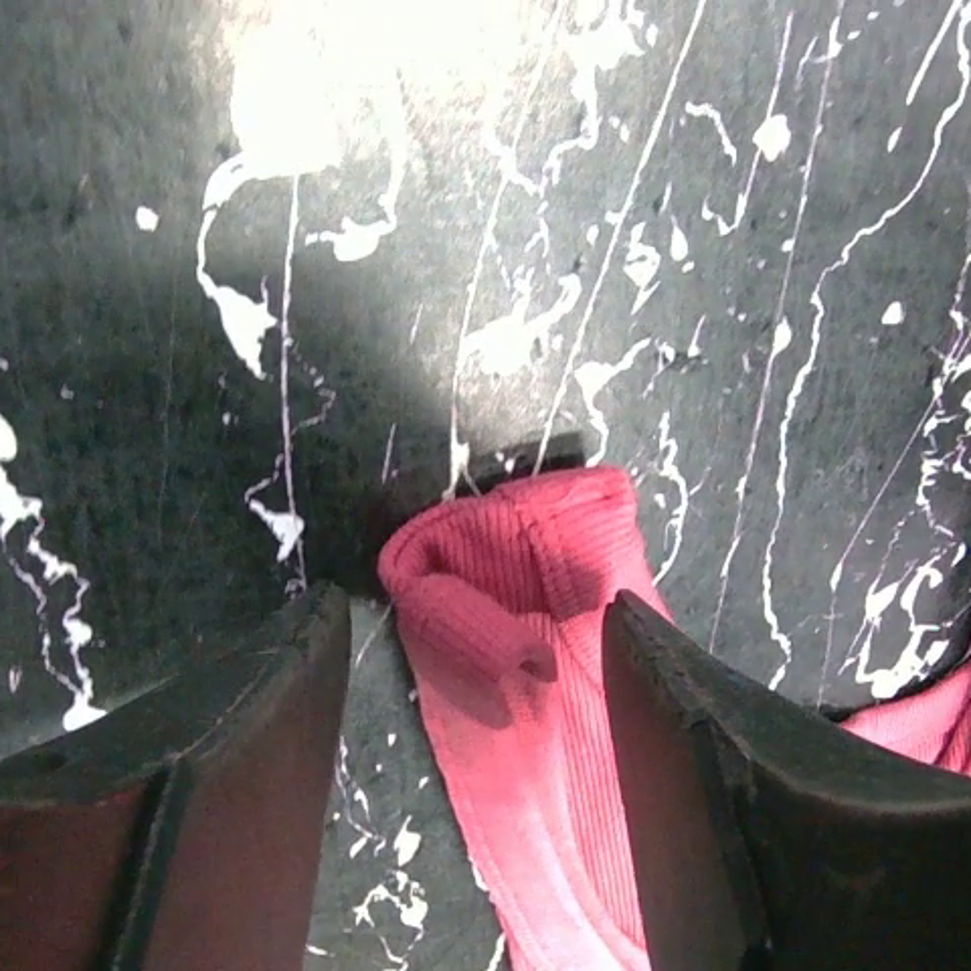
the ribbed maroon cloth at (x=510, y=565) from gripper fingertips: 1 cm
